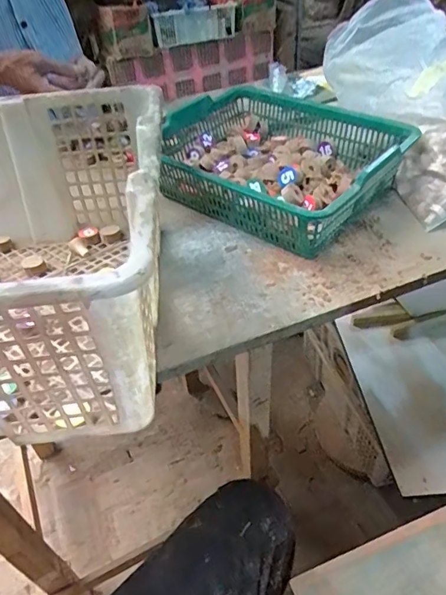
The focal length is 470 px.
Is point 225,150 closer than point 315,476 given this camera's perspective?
Yes

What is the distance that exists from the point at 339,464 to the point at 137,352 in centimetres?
97.8

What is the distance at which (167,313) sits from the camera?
1.582 ft

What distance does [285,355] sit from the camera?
4.499 feet

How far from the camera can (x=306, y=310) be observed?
0.470m

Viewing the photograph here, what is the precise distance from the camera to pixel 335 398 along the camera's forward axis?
4.061ft

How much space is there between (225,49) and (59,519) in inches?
92.08

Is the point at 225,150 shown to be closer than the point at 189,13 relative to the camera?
Yes

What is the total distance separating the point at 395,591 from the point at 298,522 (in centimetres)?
66.0

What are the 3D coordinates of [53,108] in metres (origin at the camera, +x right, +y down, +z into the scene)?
(-0.185, -0.206, 0.517)

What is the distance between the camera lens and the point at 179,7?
86.05 inches

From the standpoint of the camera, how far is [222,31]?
2.355 metres

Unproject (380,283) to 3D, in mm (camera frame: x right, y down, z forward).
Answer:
(163, -15, 490)

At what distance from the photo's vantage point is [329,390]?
1.260 metres

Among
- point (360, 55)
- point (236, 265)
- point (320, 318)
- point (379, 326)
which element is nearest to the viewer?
point (320, 318)

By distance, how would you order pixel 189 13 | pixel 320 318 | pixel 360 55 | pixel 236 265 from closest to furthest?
pixel 320 318 < pixel 236 265 < pixel 360 55 < pixel 189 13

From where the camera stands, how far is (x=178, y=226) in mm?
598

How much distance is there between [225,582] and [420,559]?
20.7cm

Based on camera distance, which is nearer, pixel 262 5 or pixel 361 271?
pixel 361 271

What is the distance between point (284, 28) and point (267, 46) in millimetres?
143

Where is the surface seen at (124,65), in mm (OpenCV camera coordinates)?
(-479, -1131, 2306)

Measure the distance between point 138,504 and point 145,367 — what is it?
927 millimetres

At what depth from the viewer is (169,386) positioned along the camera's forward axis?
1.329 meters
